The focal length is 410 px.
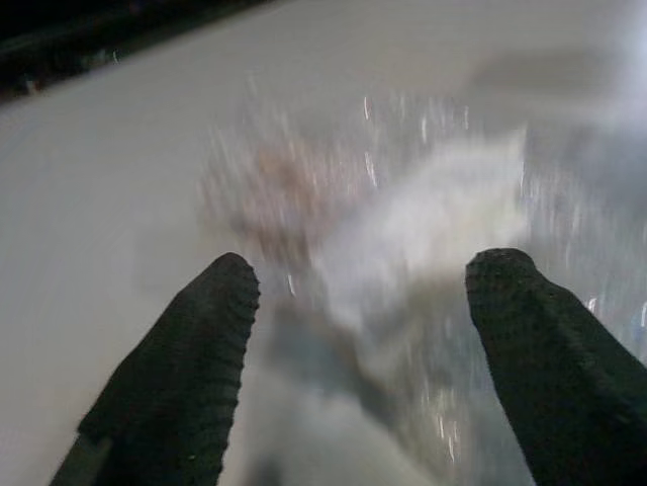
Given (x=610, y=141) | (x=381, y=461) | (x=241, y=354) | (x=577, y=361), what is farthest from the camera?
(x=610, y=141)

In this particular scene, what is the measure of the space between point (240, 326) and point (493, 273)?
0.06 metres

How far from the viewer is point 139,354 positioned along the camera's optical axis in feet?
0.22

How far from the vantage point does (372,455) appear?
0.13 metres

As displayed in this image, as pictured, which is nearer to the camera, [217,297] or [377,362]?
[217,297]

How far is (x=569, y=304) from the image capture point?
0.237 ft

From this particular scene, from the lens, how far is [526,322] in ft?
0.25

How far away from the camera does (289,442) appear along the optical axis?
0.14 meters

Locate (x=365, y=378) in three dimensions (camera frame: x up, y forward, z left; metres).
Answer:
(-0.047, 0.142, -0.014)

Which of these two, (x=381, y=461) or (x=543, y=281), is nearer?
(x=543, y=281)

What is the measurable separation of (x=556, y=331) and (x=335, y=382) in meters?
0.09

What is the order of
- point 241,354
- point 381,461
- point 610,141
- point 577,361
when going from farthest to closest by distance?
point 610,141, point 381,461, point 241,354, point 577,361

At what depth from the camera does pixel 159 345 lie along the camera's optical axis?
6.8cm

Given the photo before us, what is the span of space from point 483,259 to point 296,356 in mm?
83

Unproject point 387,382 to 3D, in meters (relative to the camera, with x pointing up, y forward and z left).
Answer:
(-0.047, 0.138, -0.021)

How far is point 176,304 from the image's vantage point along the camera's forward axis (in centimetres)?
7.8

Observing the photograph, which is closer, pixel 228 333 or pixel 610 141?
pixel 228 333

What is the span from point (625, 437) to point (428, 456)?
7.8cm

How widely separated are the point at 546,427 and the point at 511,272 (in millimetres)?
30

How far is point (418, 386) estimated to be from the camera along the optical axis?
0.441 feet

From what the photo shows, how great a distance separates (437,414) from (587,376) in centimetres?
7.9

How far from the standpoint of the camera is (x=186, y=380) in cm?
6.5

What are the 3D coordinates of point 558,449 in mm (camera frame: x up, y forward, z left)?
(-33, 65, -37)
